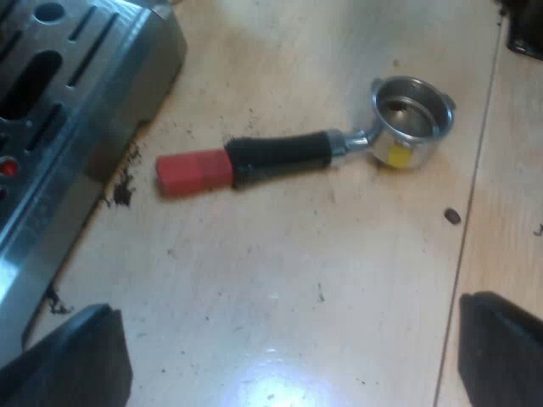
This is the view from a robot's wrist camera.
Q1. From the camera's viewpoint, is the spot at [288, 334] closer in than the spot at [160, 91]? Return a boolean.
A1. True

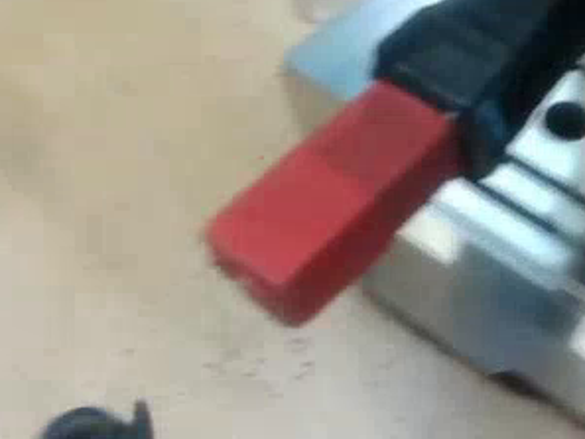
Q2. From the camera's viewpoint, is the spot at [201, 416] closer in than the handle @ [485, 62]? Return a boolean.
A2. False

